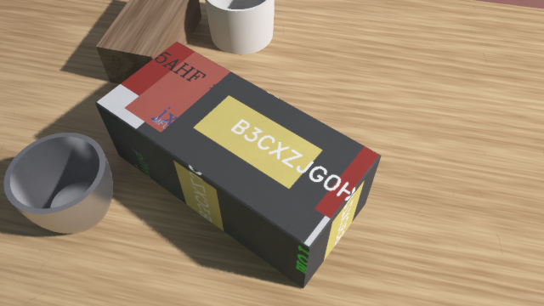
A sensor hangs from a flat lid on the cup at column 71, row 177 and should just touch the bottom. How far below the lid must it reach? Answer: 0.035 meters
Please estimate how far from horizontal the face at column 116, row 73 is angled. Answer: 90°
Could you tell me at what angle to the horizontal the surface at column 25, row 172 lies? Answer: 86°
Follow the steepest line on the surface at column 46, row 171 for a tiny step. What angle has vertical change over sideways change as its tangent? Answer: 79°
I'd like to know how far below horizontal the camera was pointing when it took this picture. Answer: 54°
